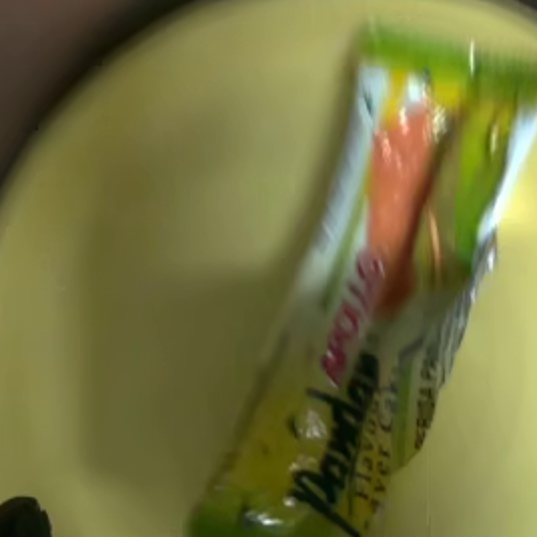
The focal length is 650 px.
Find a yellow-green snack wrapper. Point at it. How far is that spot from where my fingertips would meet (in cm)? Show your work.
Where the fingertips would meet: pixel (292, 530), depth ≈ 9.5 cm
Yellow-green snack wrapper: pixel (443, 121), depth ≈ 16.0 cm
Ahead = object depth - fingertip depth = 16.0 - 9.5 = 6.5 cm
Right of the fingertips ≈ 3.6 cm
Down from the fingertips ≈ -7.8 cm
Distance = √(ahead² + right² + down²) = √(6.5² + 3.6² + (-7.8)²) = 10.8 cm
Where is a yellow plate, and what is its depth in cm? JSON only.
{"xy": [159, 209], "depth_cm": 18.6}
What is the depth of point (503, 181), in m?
0.155
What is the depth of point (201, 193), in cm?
18.4
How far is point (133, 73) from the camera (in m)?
0.176
